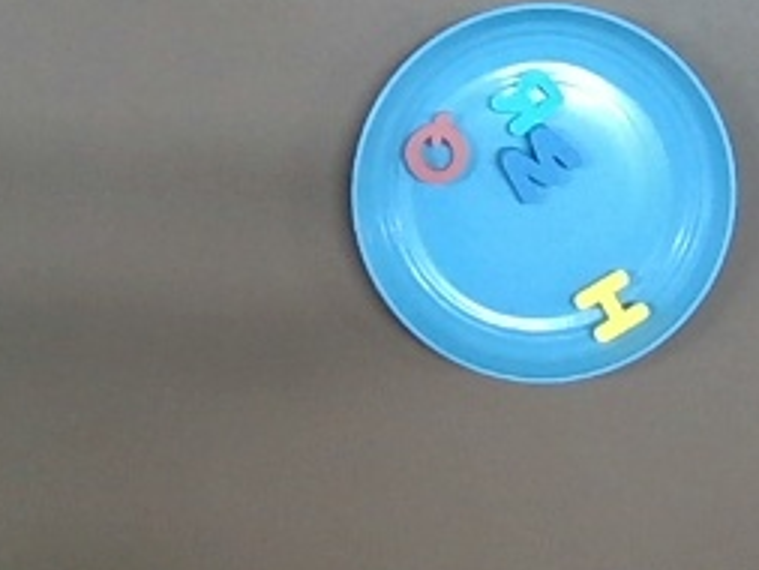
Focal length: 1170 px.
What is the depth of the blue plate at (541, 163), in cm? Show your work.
Actual size ≈ 19.6 cm
Opposite edges: (352, 193), (733, 193)
Size in pixels = 733 − 352 = 381 px
Distance from the camera = focal length × actual size / size in pixels = 1170 × 19.6 / 381 = 60.2 cm
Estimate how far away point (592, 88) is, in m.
0.604
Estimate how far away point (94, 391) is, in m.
0.633
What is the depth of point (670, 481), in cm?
63.5
